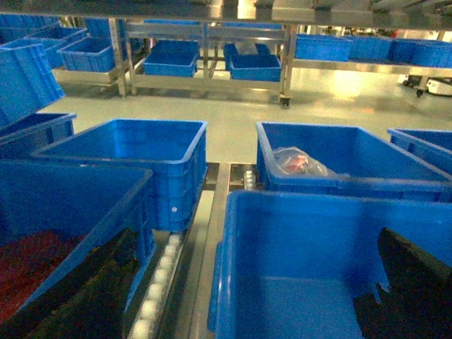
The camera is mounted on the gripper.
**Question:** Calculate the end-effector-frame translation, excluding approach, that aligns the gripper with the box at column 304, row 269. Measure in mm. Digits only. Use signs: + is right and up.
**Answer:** (+112, -309)

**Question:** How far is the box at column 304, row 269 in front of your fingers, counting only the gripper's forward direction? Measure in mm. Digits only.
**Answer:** 256

